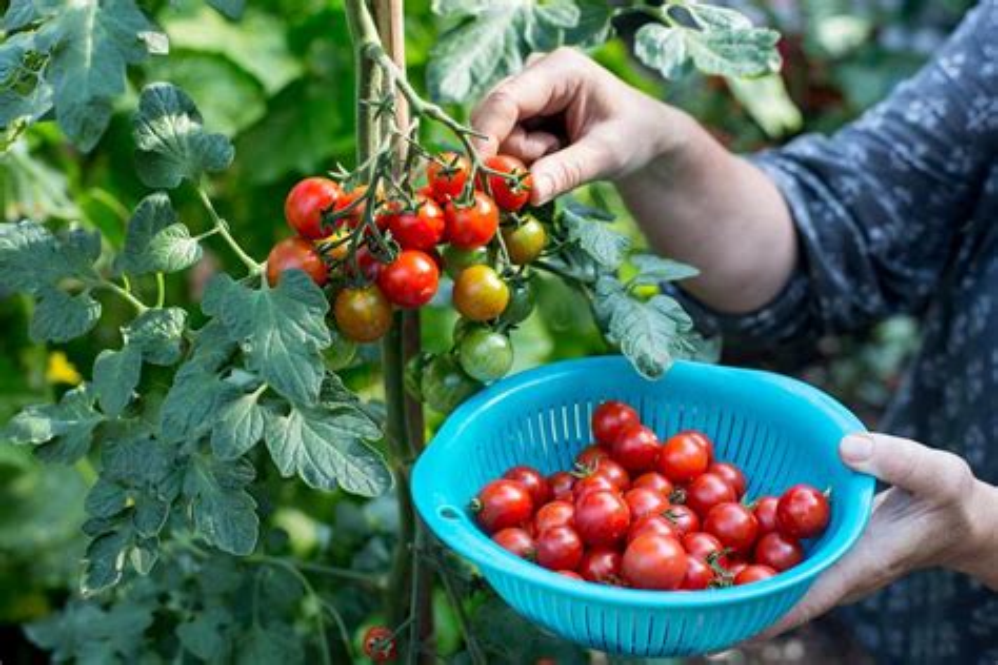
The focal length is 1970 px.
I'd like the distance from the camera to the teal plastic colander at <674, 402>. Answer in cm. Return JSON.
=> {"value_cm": 106.1}
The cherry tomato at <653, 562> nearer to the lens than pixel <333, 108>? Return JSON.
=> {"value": true}
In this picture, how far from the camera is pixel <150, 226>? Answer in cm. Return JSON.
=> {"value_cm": 91.3}
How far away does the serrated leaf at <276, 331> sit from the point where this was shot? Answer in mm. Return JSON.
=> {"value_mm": 855}
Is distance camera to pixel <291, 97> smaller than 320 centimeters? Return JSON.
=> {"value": true}
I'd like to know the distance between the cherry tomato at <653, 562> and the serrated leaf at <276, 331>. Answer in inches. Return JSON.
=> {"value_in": 8.5}
